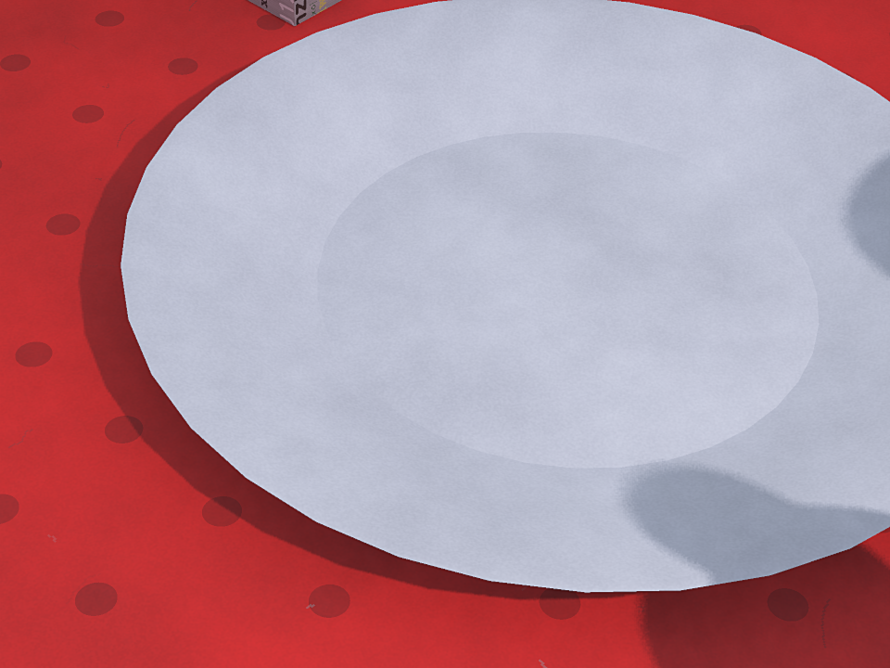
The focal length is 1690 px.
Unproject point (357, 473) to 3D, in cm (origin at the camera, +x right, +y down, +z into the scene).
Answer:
(-2.0, 3.2, 39.3)

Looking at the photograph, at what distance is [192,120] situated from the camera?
47.9cm

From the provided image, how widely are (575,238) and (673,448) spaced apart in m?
0.081

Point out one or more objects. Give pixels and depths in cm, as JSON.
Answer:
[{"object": "plate", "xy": [535, 291], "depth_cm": 45.6}]

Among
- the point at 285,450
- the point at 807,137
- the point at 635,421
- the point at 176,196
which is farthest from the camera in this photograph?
the point at 807,137

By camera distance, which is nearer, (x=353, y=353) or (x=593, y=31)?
(x=353, y=353)

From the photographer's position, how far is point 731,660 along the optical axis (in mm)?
375

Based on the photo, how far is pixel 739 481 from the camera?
0.401 metres

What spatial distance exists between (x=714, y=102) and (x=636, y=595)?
183 mm

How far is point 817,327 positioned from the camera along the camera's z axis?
450mm

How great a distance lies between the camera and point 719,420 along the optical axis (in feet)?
1.389

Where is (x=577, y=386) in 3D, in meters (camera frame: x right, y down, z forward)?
(0.034, 0.013, 0.430)

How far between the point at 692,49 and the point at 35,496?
24.6cm

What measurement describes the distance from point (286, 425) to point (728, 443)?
10.9 centimetres

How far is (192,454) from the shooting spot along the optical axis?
414 millimetres

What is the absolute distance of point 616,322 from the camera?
44.8 cm

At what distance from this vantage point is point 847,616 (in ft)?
1.264

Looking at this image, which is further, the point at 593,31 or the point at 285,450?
the point at 593,31
